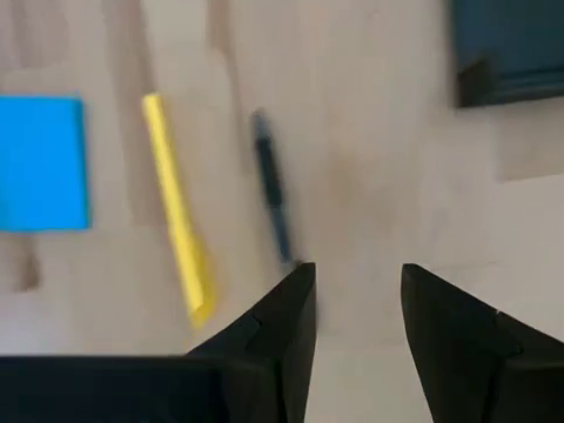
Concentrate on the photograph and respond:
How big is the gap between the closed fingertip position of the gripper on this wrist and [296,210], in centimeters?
11.9

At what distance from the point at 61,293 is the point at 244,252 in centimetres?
12.5

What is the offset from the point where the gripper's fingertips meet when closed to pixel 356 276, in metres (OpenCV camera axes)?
(0.023, 0.020, 0.116)

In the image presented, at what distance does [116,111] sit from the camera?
23.5 centimetres

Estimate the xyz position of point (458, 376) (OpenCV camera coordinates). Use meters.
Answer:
(0.033, 0.031, 0.067)

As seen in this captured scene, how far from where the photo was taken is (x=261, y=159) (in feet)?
0.72

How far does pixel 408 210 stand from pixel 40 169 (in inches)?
8.56

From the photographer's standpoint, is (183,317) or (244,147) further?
(183,317)

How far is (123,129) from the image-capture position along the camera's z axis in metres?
0.24

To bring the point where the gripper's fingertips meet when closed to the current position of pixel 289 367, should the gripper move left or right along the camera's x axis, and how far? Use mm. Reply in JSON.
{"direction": "left", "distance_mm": 20}

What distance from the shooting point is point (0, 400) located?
38 mm

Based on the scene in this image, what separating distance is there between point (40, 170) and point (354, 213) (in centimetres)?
18.7

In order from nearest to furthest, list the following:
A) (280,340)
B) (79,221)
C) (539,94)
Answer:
(280,340) < (539,94) < (79,221)

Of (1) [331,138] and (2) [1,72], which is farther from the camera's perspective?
(2) [1,72]

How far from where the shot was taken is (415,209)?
0.21m

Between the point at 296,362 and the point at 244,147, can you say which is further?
the point at 244,147

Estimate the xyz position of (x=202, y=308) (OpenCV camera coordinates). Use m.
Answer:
(-0.047, 0.058, 0.232)

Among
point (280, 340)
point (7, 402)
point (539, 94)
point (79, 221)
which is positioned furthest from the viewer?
point (79, 221)

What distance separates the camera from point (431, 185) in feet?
0.69

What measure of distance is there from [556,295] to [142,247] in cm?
25.0

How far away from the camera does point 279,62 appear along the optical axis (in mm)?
215

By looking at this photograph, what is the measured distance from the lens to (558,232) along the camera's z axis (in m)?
0.20

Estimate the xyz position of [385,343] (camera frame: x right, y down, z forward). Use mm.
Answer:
(64, 81, 225)

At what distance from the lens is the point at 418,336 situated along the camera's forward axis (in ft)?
0.28

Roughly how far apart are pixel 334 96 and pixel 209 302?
14.3 cm

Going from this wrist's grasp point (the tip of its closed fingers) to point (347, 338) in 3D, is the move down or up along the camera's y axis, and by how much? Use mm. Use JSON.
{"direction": "down", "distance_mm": 59}

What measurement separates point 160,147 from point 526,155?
208 millimetres
